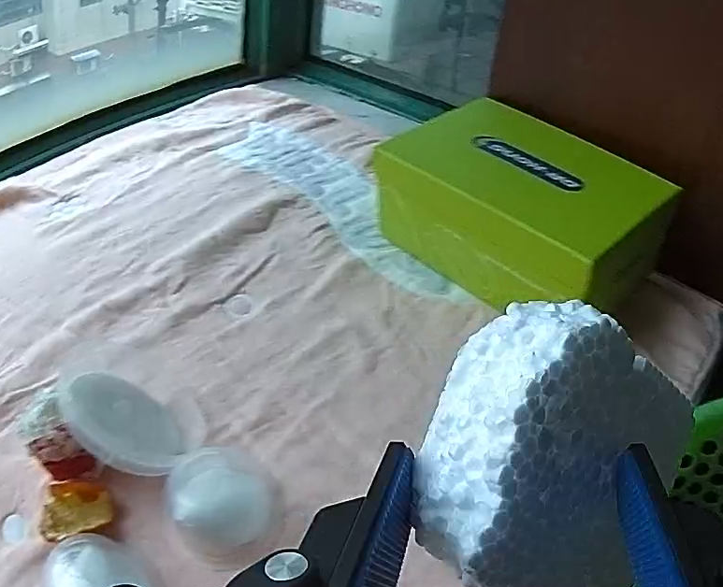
| distance from camera to the pink blanket at pixel x=187, y=259 | 0.476 m |
| the white styrofoam block at pixel x=542, y=455 vs the lime-green box at pixel x=524, y=203 nearer | the white styrofoam block |
| closer one (pixel x=176, y=442, pixel x=717, y=168) | pixel x=176, y=442 |
| depth of pixel x=560, y=212 | 0.372 m |
| lens-to-pixel x=572, y=219 distance | 0.365 m |
| nearer to lens (pixel x=240, y=513 / pixel x=229, y=307) | pixel x=240, y=513 |
